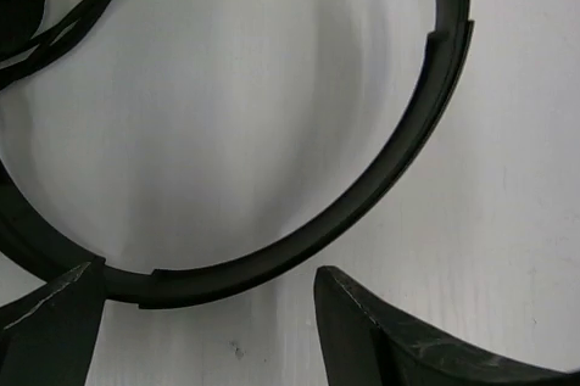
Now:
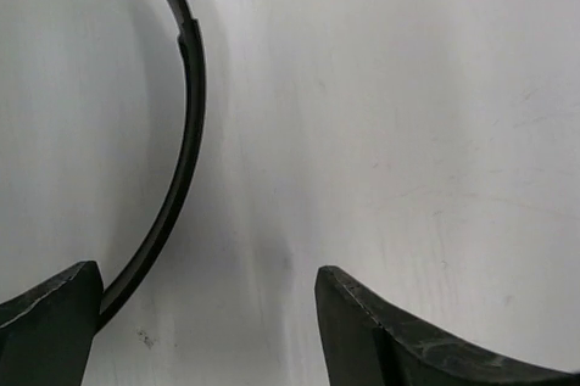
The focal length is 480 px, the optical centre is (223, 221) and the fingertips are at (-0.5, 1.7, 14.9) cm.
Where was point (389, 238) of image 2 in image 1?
[483, 288]
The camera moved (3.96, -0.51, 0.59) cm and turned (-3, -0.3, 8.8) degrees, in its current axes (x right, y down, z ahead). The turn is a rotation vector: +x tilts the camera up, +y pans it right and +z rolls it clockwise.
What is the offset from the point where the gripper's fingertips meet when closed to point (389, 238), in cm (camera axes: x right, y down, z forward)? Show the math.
Match in image 1: (483, 288)
Lens distortion: small
With the camera's turn undone = (483, 288) rotated by (3, 0.3, -8.8) degrees = (491, 222)
Disparity in x = 491 − 389 = 102 px
Pixels from centre = 491 − 223 = 268 px
Depth = (focal length × move right − pixels from centre × move ahead) ÷ disparity = (480 × 3.96 − 268 × 0.59) ÷ 102 = (1900.8 − 158.12) ÷ 102 = 1742.68 ÷ 102 = 17.1 cm
Right of the camera = (x − centre x) × depth ÷ focal length = (389 − 223) × 17.1 ÷ 480 = 5.9 cm
Down from the camera = (y − centre y) × depth ÷ focal length = (238 − 221) × 17.1 ÷ 480 = 0.6 cm
Offset = (right, down, depth) − fingertips = (5.9, 0.6, 17.1) − (-0.5, 1.7, 14.9) = (6.4, -1.1, 2.2) cm
Is that point where the fingertips would close? no
